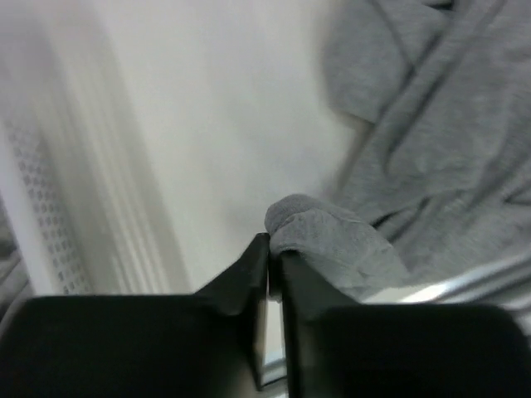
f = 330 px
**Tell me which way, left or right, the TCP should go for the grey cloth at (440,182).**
right

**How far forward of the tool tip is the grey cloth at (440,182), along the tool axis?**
3.8in

